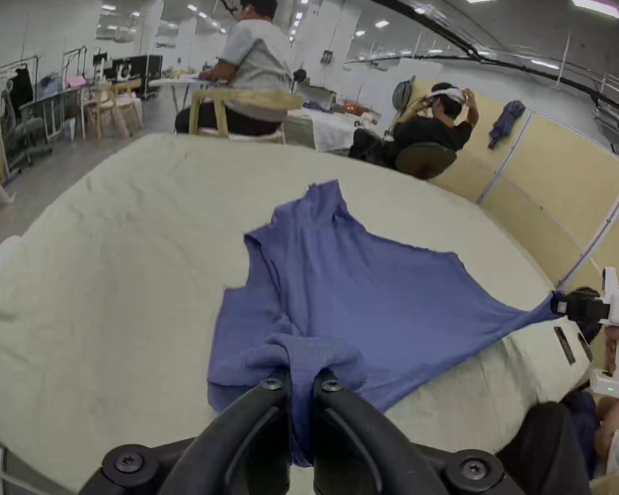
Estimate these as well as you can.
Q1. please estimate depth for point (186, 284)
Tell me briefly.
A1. 32.5 cm or so.

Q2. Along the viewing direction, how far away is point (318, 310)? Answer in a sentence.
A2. The depth is 33.8 cm.

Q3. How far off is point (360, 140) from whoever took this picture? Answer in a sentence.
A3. The camera is 181.5 cm from point (360, 140).

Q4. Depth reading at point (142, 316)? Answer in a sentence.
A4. Its depth is about 26.2 cm.

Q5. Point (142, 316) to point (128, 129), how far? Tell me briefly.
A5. approx 332.9 cm

